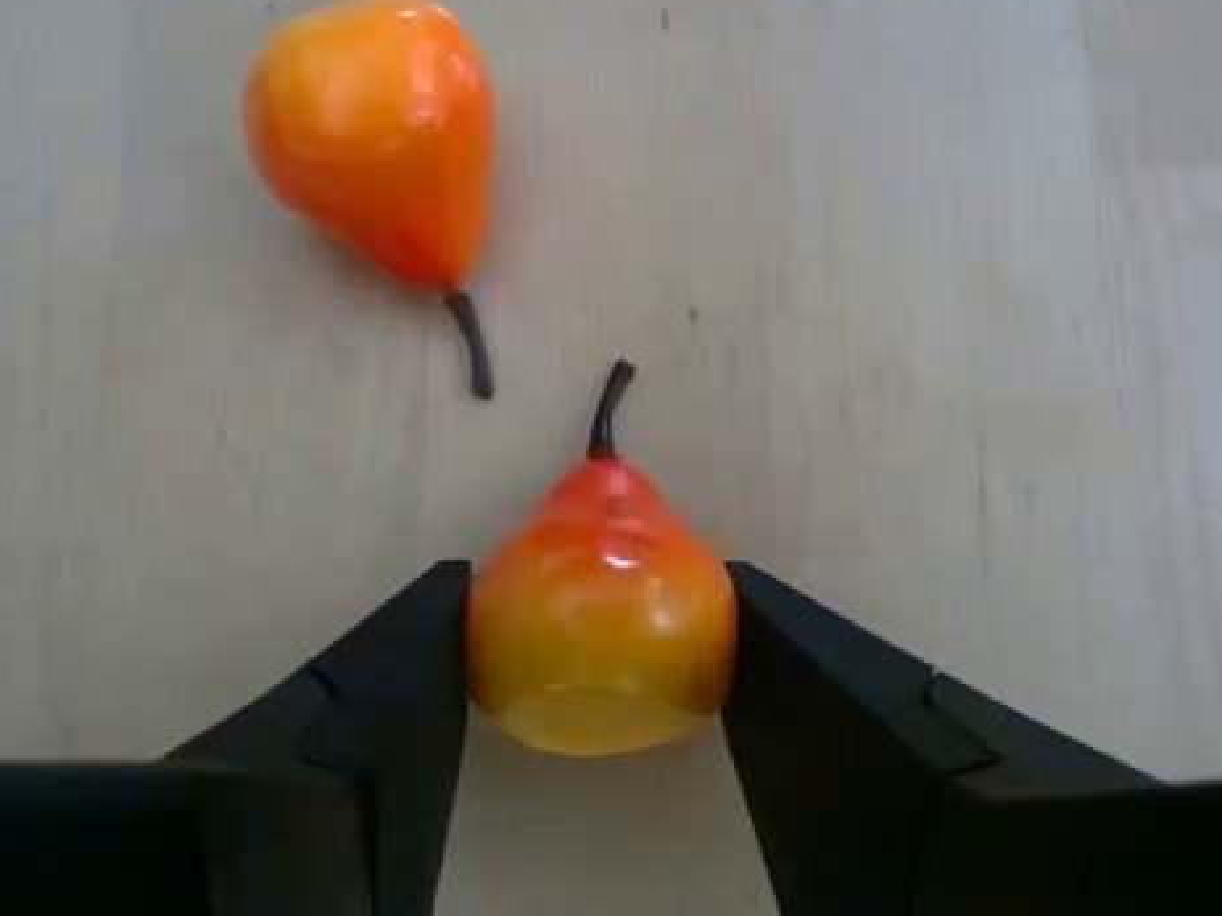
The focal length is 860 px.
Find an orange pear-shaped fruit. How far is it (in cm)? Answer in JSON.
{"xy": [603, 595], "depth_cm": 8.5}
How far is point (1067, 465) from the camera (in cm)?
11.1
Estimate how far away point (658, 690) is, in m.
0.09
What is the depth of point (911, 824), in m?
0.06
